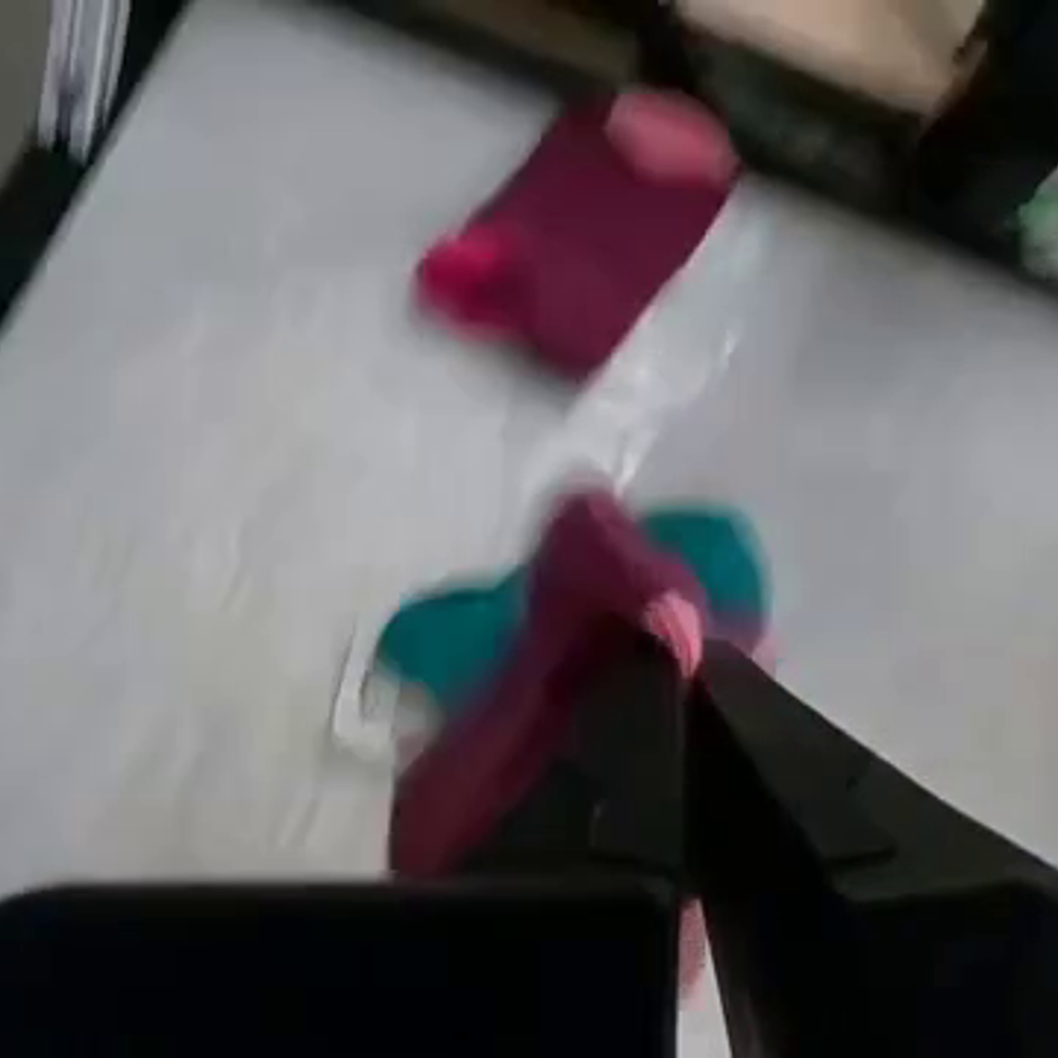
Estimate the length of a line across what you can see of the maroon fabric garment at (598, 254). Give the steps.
Real size ~ 7.4 cm
Endpoints: (510, 183), (654, 299)
Size in the image = sqrt((654 - 510)**2 + (299 - 183)**2) = 185 px
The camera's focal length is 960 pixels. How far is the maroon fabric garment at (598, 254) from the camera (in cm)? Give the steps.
Distance from the camera = focal length * real size / size in the image = 960 * 7.4 / 185 = 38.4 cm
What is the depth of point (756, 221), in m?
0.428
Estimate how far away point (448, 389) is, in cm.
35.6
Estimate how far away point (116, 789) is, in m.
0.280
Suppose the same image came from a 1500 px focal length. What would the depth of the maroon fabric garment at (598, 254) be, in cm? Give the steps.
Distance from the camera = focal length * real size / size in the image = 1500 * 7.4 / 185 = 60.0 cm
